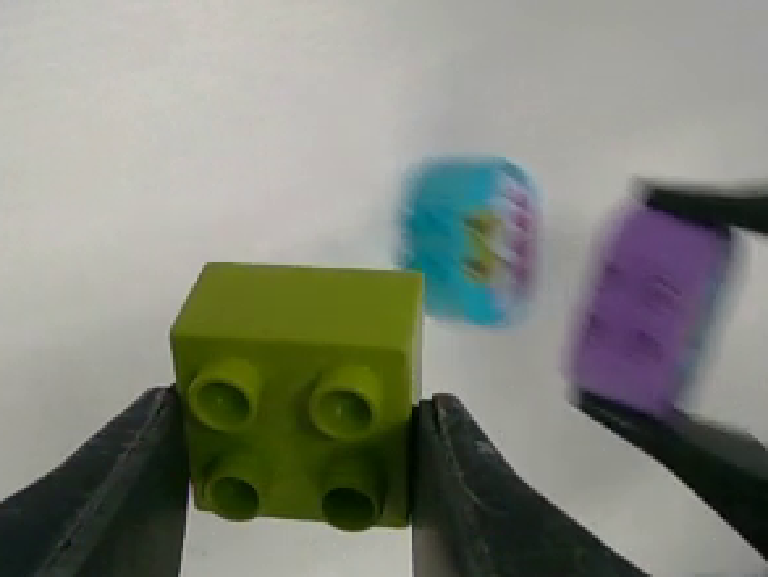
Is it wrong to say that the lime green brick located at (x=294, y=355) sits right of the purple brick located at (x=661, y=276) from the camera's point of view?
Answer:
yes
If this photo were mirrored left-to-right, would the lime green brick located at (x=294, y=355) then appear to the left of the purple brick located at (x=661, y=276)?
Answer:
no
